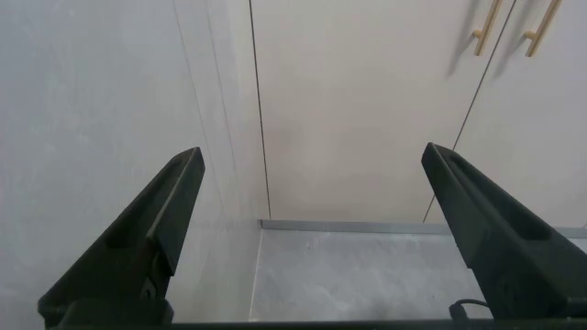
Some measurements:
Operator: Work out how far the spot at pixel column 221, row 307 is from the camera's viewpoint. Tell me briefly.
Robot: Its depth is about 0.456 m.
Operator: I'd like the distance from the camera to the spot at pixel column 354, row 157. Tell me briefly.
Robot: Roughly 0.640 m.
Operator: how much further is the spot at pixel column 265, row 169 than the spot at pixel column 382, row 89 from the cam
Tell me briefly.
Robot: I'd say 0.133 m.
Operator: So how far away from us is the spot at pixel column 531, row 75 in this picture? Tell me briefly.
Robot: Roughly 0.514 m from the viewpoint.
